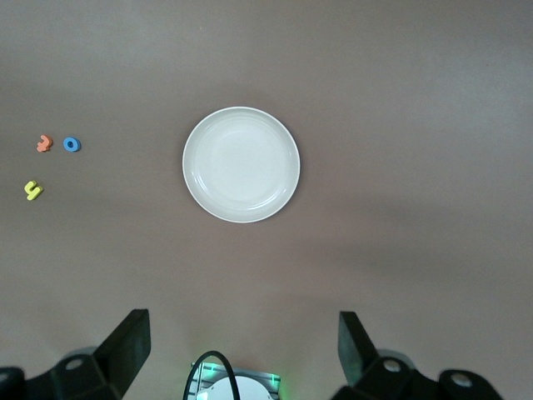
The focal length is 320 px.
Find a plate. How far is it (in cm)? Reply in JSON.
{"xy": [241, 157], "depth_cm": 56.1}
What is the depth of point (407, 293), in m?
0.632
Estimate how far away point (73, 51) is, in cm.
52.3
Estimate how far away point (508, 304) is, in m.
0.631
